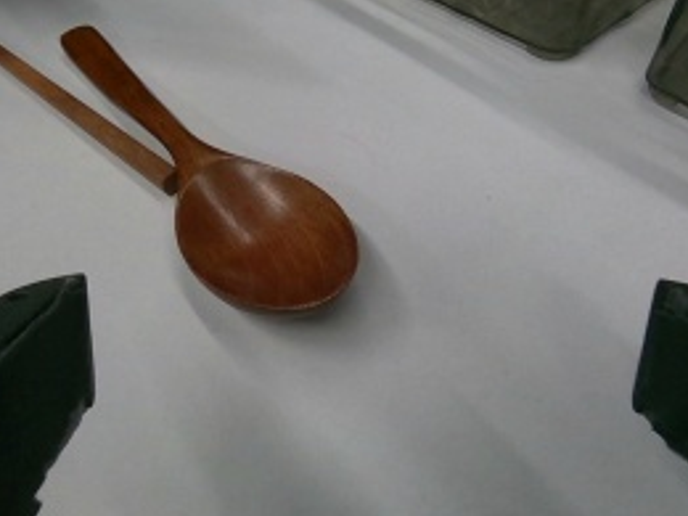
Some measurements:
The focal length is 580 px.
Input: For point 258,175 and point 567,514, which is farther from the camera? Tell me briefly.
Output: Point 258,175 is further away.
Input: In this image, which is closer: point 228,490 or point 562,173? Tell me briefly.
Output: Point 228,490.
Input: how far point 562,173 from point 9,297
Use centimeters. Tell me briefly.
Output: It's about 14.9 cm.
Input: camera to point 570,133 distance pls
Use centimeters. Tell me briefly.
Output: Estimated at 18.1 cm.
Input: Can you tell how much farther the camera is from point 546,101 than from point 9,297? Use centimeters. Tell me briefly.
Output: Estimated 11.7 cm.
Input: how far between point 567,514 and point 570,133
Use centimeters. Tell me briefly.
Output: It's about 11.2 cm.
